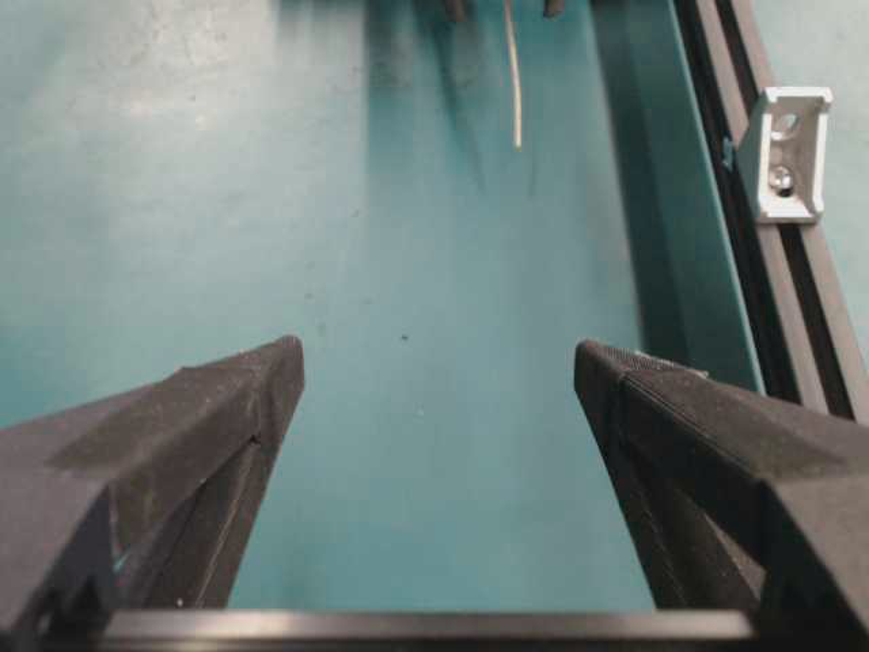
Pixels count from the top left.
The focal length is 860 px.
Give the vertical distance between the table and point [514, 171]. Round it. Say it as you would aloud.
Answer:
Zero centimetres
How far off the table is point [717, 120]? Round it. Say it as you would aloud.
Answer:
Three centimetres
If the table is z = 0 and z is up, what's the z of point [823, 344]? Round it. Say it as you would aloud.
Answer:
Three centimetres
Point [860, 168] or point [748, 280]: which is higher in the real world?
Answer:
Point [748, 280]
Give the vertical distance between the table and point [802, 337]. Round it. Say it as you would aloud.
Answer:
Three centimetres
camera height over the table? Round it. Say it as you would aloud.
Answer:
Twenty-three centimetres
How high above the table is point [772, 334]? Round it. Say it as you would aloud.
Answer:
Three centimetres
